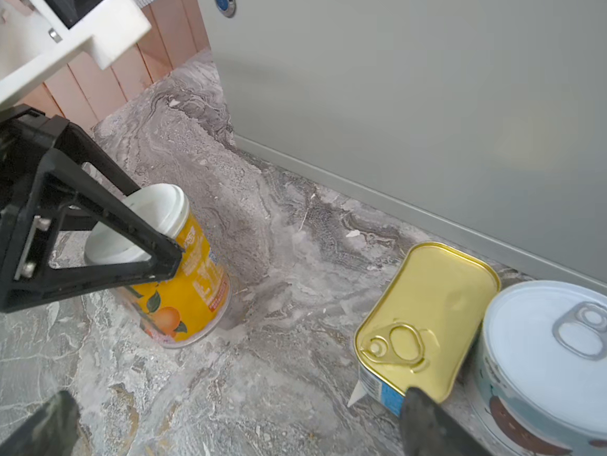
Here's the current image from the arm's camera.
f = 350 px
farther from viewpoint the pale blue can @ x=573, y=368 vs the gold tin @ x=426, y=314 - The gold tin.
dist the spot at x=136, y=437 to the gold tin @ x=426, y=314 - 22.0 centimeters.
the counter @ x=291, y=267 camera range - 32.9 centimeters.
